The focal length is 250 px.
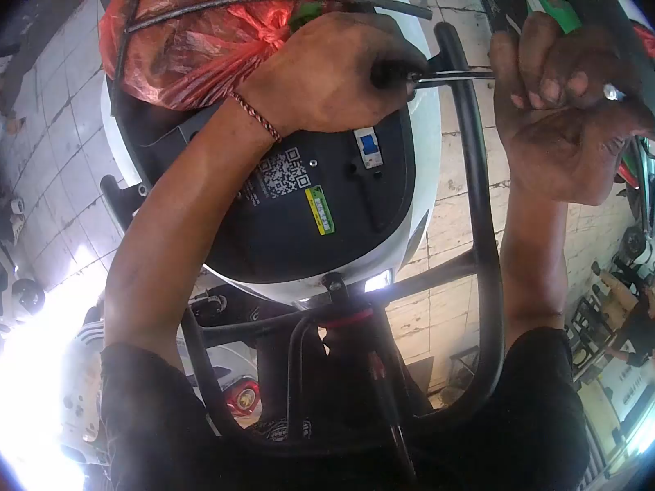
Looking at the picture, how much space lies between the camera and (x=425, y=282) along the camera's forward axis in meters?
0.284

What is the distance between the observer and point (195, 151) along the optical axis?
0.140m

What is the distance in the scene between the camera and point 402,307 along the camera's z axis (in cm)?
141.7

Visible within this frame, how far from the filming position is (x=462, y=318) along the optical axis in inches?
62.90

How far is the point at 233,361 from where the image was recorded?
66.4 cm

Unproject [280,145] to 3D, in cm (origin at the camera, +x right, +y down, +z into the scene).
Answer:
(-4.0, -8.5, 20.1)

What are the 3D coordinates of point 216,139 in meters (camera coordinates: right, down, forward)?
(-0.069, -0.066, 0.136)

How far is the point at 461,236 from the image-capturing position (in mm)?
1213

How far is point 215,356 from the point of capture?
24.89 inches

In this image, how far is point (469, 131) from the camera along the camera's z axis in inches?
7.07

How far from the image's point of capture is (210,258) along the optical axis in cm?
25.1
